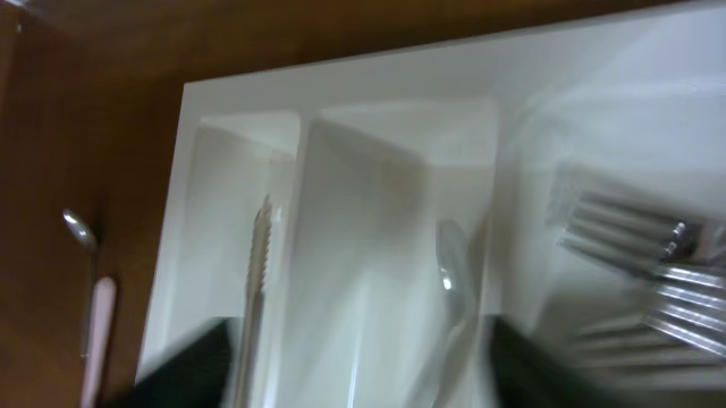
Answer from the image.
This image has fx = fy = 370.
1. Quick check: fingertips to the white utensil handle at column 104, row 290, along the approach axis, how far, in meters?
The white utensil handle at column 104, row 290: 0.175m.
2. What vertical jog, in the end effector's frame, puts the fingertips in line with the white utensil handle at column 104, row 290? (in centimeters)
The up/down move of the end effector in its own frame that lines it up with the white utensil handle at column 104, row 290 is 13.0cm down.
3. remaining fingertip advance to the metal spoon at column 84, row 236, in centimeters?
Something like 21.8cm.
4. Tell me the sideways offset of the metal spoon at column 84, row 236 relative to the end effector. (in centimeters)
Roughly 25.8cm to the left for the metal spoon at column 84, row 236.
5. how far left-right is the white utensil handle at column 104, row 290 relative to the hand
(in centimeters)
Estimate: 22.1cm to the left.
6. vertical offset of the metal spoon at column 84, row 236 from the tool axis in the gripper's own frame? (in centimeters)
The TCP, moving up or down in the gripper's own frame to center on the metal spoon at column 84, row 236, needs to go 10.2cm down.
